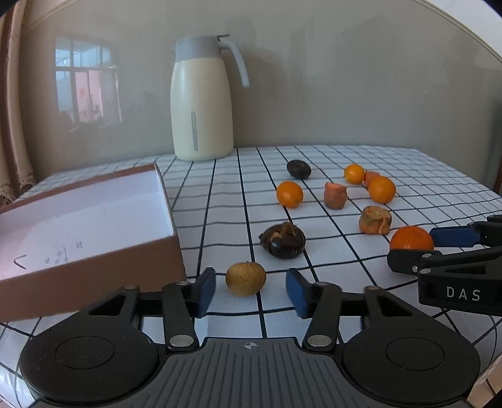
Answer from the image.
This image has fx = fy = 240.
How is the cream thermos jug positioned relative to the camera? Give its x, y, z in cm, where the axes are x right, y up, z forward. [-9.5, 22.3, 40.7]
